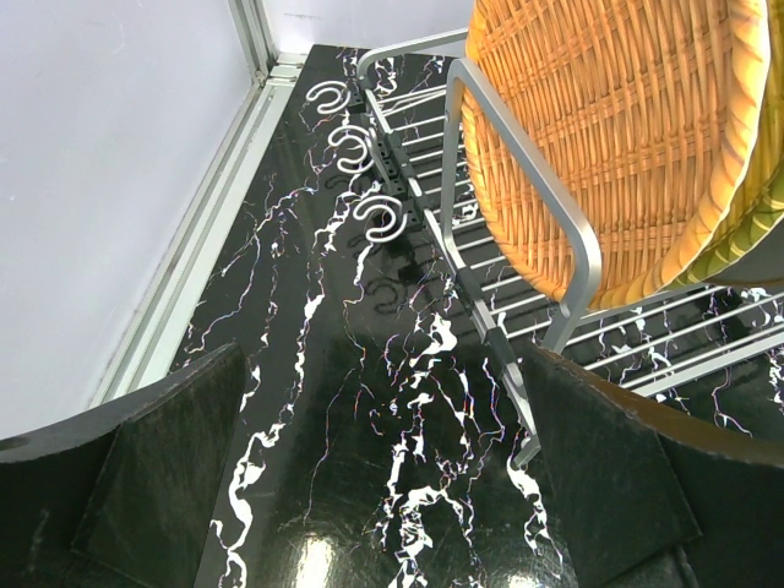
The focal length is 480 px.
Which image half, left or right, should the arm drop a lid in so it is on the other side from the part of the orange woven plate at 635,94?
left
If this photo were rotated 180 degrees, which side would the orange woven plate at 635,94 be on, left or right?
left
